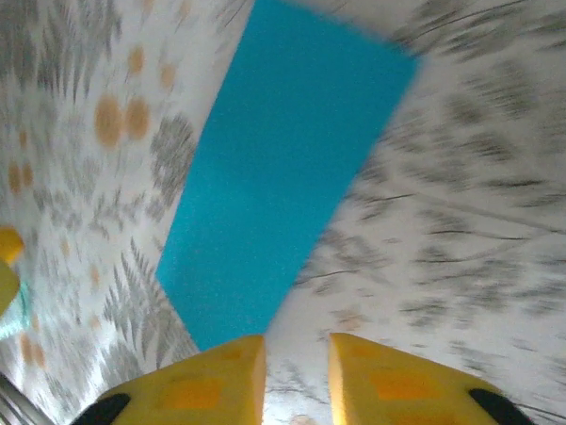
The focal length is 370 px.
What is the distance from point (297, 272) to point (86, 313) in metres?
0.25

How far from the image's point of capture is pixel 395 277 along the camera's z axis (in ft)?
0.50

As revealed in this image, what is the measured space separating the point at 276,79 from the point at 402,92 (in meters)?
0.07

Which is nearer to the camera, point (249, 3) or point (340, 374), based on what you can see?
point (340, 374)

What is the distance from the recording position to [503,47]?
0.12m

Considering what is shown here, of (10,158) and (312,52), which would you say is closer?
(312,52)

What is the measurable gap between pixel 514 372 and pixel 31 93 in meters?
0.45

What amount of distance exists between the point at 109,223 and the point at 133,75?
4.57 inches

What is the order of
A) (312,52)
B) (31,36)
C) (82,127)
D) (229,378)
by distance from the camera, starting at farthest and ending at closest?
(31,36) → (82,127) → (312,52) → (229,378)

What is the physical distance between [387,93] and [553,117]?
0.06 meters

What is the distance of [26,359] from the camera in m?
0.45

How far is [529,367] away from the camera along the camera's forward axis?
0.13 m

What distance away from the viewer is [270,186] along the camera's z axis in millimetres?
191

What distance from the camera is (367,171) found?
0.515 ft

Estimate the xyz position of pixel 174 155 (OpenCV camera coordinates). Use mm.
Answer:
(-69, -37, 237)

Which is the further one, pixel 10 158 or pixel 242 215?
pixel 10 158

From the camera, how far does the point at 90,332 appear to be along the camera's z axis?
0.34 meters

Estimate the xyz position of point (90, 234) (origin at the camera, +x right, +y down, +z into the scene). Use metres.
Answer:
(-0.164, 0.019, 0.318)

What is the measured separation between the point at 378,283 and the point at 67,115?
1.009 feet

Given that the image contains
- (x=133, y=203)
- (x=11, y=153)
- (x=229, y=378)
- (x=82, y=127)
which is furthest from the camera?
(x=11, y=153)

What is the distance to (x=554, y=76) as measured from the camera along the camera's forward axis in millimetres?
115

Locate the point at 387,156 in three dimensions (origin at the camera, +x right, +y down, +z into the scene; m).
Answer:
(0.043, -0.023, 0.151)

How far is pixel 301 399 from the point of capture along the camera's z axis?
0.625 feet
